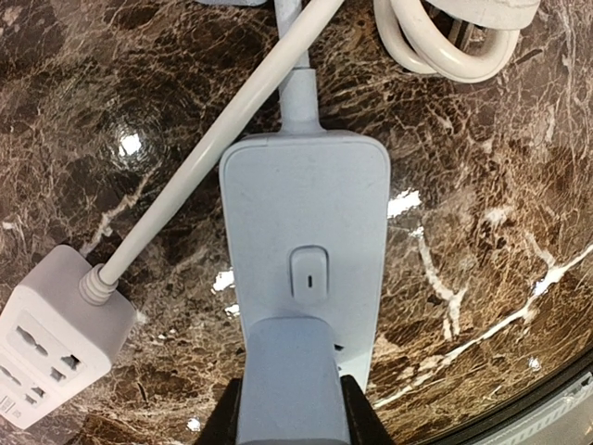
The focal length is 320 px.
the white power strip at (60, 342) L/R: Left.
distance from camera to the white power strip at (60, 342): 0.094 m.
